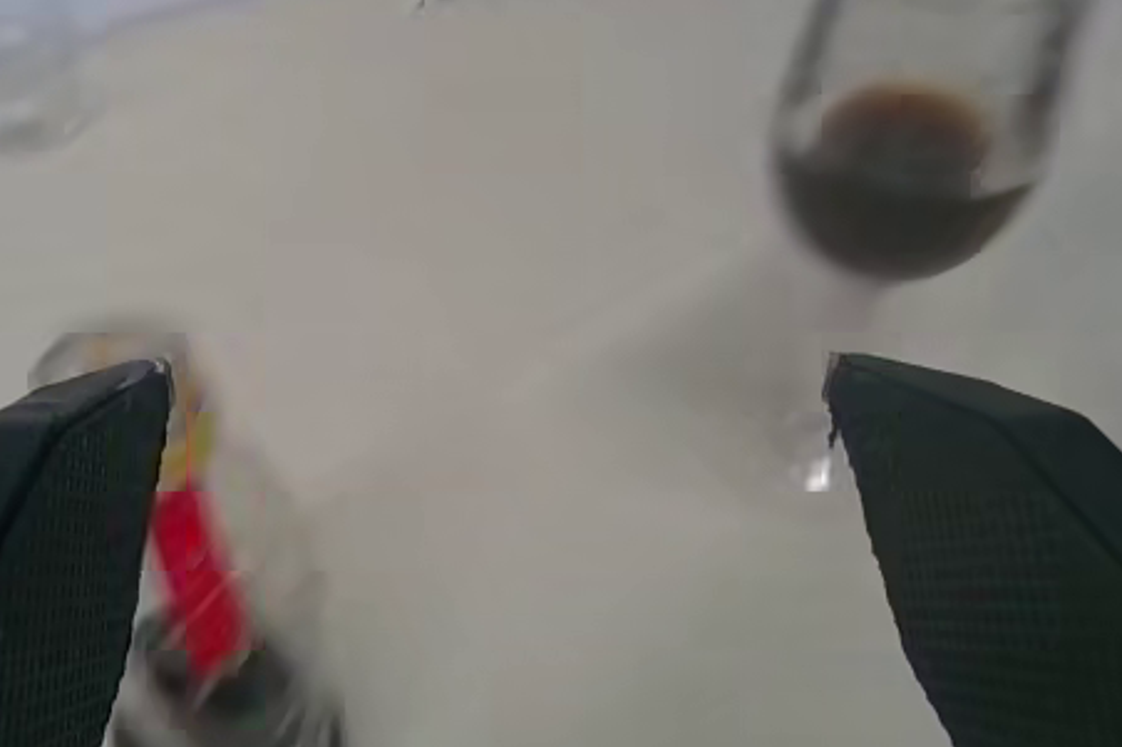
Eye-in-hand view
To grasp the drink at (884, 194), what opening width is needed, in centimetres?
Around 5.5 cm.

